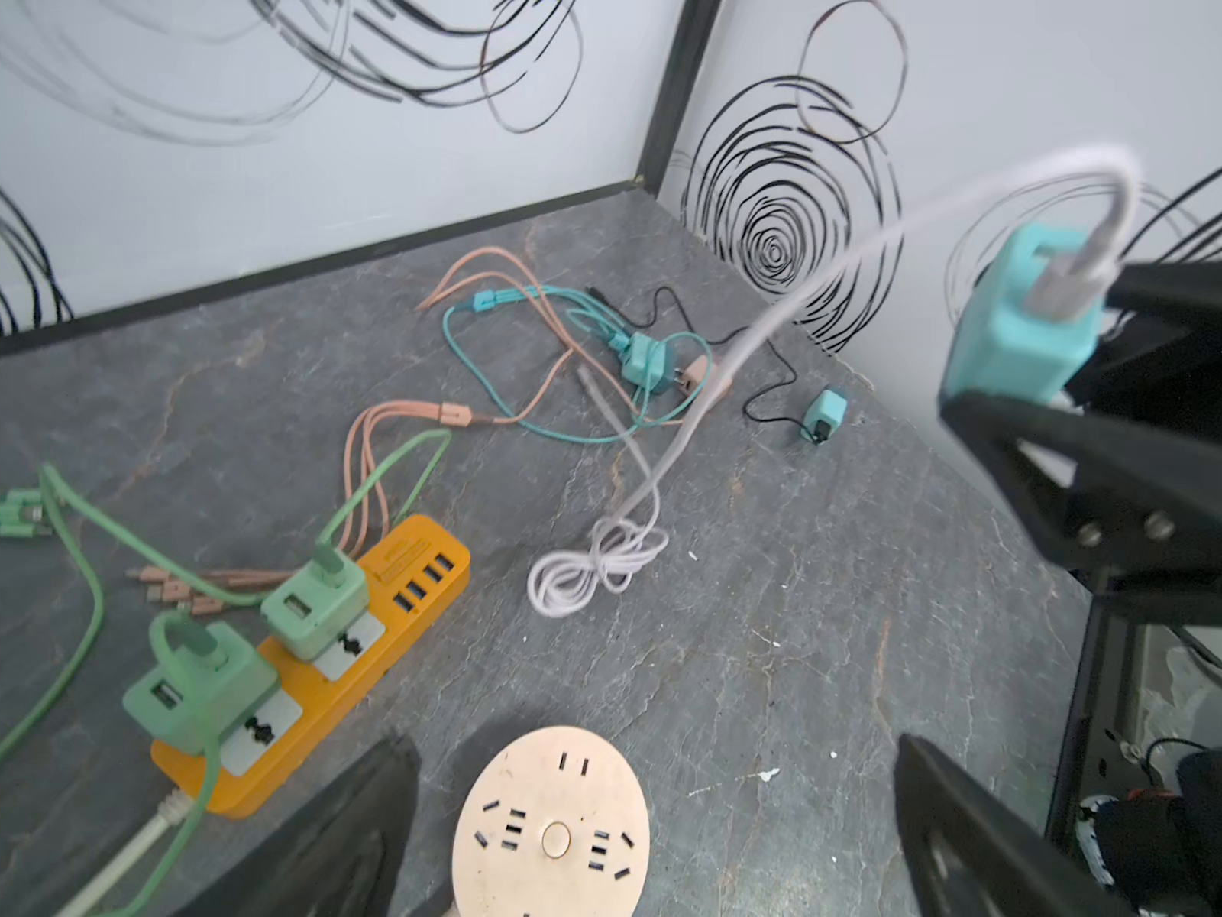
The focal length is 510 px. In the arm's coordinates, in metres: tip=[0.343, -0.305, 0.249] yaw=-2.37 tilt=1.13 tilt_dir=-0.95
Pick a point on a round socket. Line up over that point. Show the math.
Round socket: at (551, 827)
Spot straight below the gripper: (517, 836)
Offset right in the picture: about 0.018 m
Offset up in the picture: about 0.004 m
Picture right, in the arm's axes = (cos(yaw), sin(yaw)) = (cos(-2.37), sin(-2.37)) = (-0.717, -0.697)
Picture up, in the arm's axes = (-sin(yaw), cos(yaw)) = (0.697, -0.717)
Move = offset right * picture right + offset up * picture up = 0.018 * (-0.717, -0.697) + 0.004 * (0.697, -0.717) = (-0.010, -0.015) m
New position = tip + move = (0.343, -0.305) + (-0.010, -0.015) = (0.333, -0.320) m
Distance to move = sqrt((-0.010)^2 + (-0.015)^2) = 0.018 m
Lined up to begin with (within 0.02 m)? 0.018 < 0.02, so yes
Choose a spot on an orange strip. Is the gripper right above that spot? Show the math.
Orange strip: at (410, 571)
Spot straight below the gripper: (517, 836)
Offset right in the picture: about -0.082 m
Offset up in the picture: about 0.123 m
Picture right, in the arm's axes = (cos(yaw), sin(yaw)) = (cos(-2.37), sin(-2.37)) = (-0.717, -0.697)
Picture up, in the arm's axes = (-sin(yaw), cos(yaw)) = (0.697, -0.717)
Move = offset right * picture right + offset up * picture up = -0.082 * (-0.717, -0.697) + 0.123 * (0.697, -0.717) = (0.145, -0.031) m
New position = tip + move = (0.343, -0.305) + (0.145, -0.031) = (0.488, -0.336) m
Distance to move = sqrt(0.145^2 + (-0.031)^2) = 0.148 m
Lined up (within 0.02 m)? 0.148 >= 0.02, so no
